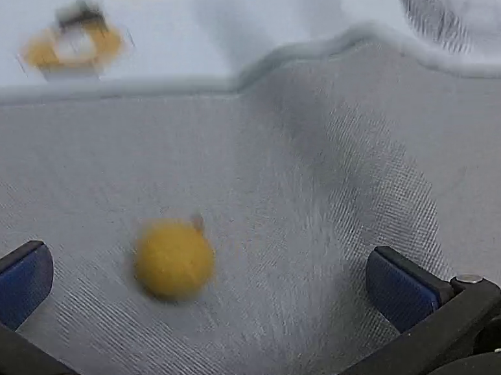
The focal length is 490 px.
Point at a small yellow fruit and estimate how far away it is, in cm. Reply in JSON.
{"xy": [173, 250], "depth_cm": 15.1}
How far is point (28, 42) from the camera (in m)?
0.27
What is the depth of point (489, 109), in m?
0.23
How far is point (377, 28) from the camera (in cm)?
24.6
